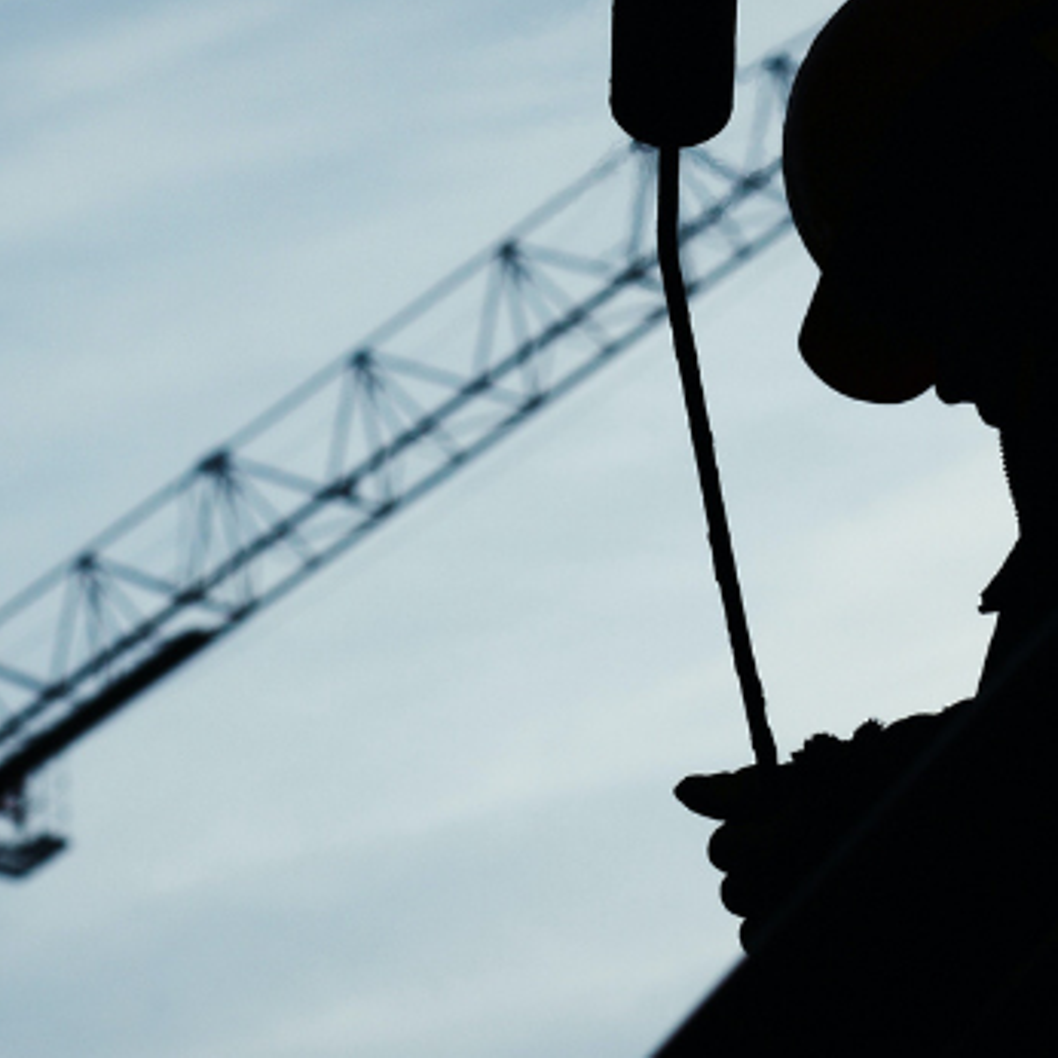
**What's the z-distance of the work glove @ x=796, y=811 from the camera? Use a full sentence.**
The work glove @ x=796, y=811 has a depth from the camera of 1.75 meters.

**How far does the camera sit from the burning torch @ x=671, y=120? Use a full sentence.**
The distance between the camera and the burning torch @ x=671, y=120 comes out to 1.84 meters.

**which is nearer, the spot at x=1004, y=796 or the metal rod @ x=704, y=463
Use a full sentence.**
Of the two, the spot at x=1004, y=796 and the metal rod @ x=704, y=463, the one nearest the camera is the spot at x=1004, y=796.

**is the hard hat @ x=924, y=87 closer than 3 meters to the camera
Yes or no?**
yes

